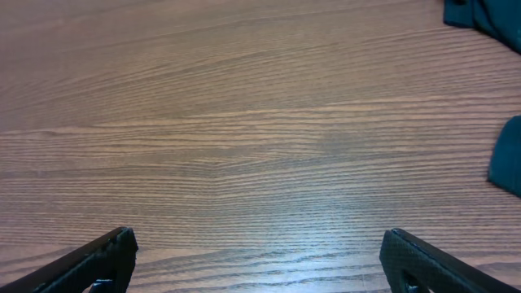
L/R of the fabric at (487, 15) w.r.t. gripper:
right
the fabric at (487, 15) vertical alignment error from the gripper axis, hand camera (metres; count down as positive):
-0.082
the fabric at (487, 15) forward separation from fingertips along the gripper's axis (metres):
0.280
